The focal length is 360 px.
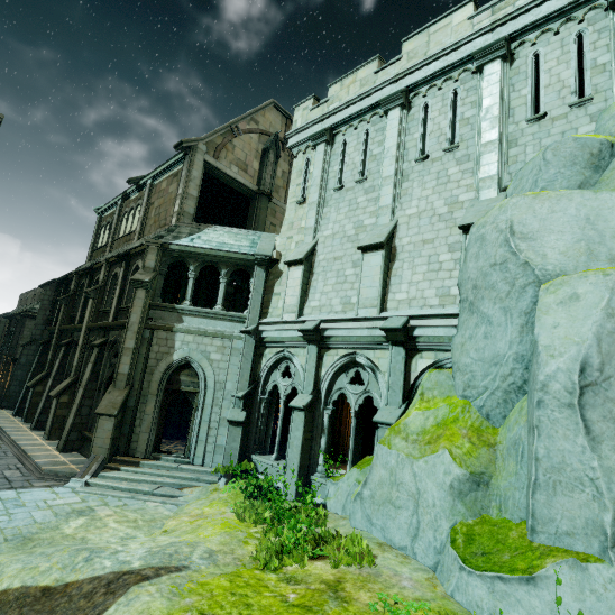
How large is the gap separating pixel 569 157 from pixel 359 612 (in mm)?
9578

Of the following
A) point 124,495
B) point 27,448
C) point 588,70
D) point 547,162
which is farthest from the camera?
point 27,448

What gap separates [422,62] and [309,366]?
11161 millimetres

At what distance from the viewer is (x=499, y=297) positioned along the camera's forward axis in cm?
758

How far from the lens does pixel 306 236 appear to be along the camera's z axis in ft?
47.6

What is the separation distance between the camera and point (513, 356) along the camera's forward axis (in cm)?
711

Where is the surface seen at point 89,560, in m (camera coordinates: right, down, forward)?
(-3.84, 4.45, 6.11)

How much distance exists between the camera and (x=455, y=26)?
40.5 ft

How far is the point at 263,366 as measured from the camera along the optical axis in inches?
556

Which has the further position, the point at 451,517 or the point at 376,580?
the point at 451,517

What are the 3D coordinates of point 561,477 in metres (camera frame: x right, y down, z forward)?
(3.70, 2.48, 5.21)

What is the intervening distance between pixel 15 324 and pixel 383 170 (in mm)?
39044

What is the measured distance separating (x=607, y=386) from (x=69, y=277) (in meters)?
26.9

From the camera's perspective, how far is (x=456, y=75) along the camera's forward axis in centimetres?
1199

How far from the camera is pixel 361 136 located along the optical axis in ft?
46.7

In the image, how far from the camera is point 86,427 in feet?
49.1

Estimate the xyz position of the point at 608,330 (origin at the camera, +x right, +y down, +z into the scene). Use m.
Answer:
(4.30, 0.34, 5.19)

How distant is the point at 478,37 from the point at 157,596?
52.7ft

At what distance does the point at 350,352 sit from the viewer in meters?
11.5

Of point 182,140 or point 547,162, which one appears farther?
point 182,140

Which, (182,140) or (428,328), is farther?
(182,140)

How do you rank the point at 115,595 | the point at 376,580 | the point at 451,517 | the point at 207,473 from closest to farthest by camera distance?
the point at 115,595
the point at 376,580
the point at 451,517
the point at 207,473

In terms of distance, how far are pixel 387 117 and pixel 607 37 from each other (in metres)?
6.09
